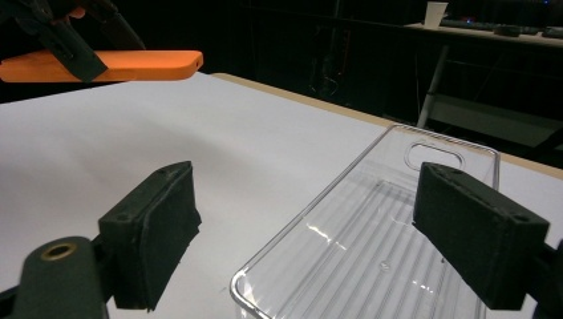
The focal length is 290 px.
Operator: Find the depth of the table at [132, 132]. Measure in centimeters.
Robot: 41.8 centimeters.
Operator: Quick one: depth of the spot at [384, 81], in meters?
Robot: 1.706 meters.
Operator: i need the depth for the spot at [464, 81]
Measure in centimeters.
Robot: 166.1 centimeters.
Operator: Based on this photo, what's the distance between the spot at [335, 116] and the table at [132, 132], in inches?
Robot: 13.0 inches.
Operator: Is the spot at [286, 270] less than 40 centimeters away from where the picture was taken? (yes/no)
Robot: Yes.
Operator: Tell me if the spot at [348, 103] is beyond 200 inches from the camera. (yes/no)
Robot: No.
